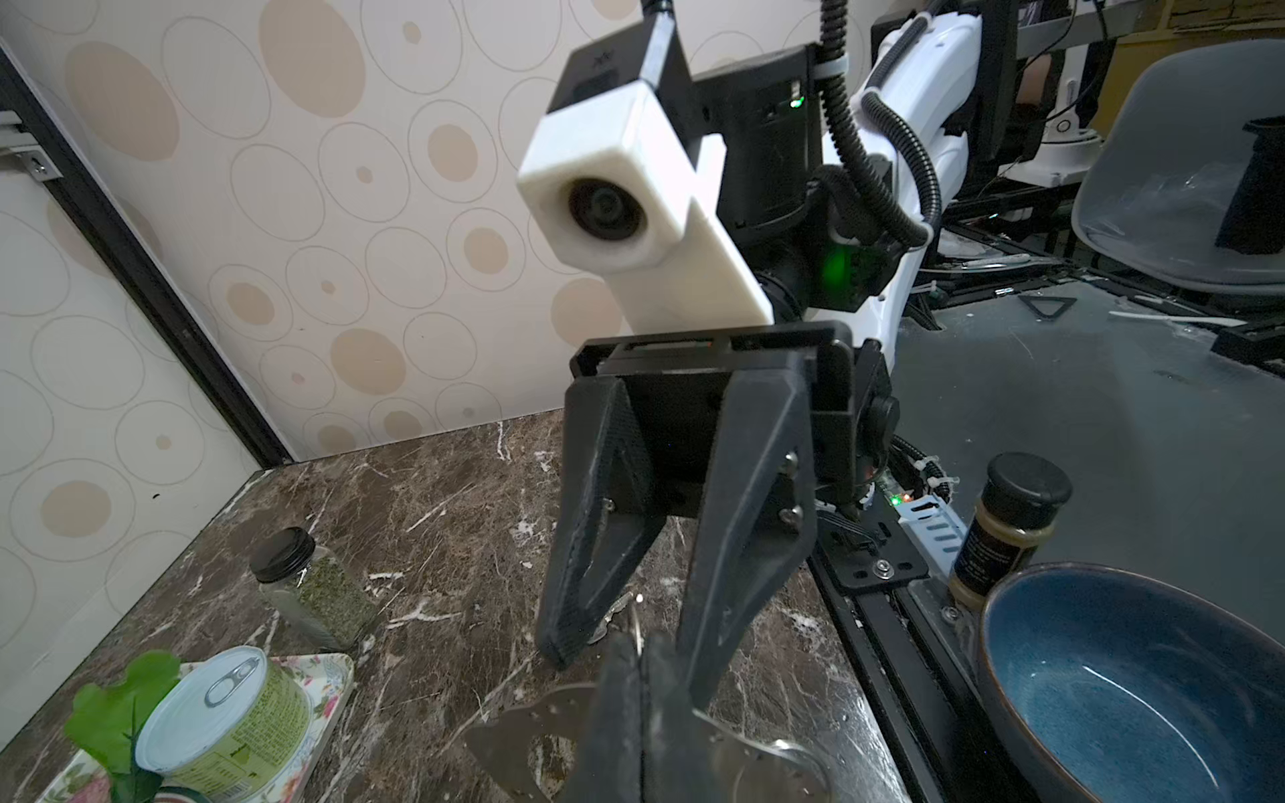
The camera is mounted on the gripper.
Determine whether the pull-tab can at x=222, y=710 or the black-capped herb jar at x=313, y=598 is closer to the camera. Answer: The pull-tab can.
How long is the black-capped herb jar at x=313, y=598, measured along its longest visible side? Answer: 11.4 cm.
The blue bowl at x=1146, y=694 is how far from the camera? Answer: 25.8 cm.
